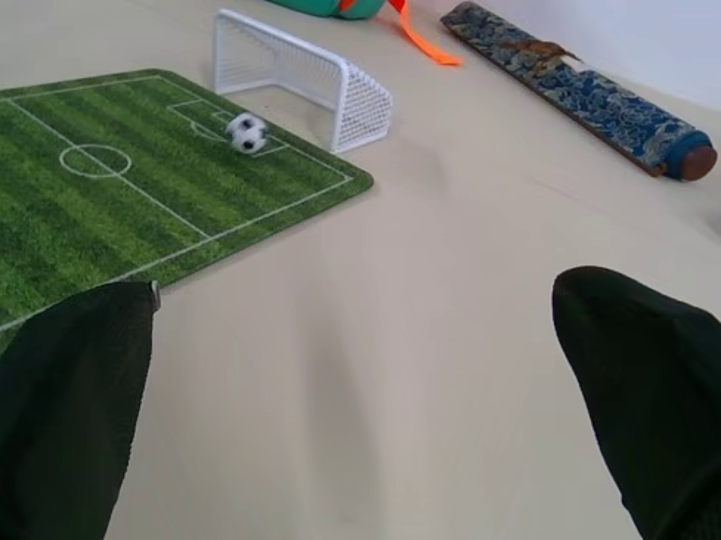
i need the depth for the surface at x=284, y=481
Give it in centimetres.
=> 16.1 cm
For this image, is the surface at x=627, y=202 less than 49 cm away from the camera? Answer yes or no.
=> Yes
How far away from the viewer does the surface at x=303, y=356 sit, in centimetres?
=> 20.2 cm
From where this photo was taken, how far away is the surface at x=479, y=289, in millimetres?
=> 257 mm
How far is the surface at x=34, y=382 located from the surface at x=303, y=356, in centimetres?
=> 14.2 cm
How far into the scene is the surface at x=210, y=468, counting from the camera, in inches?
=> 6.3 in
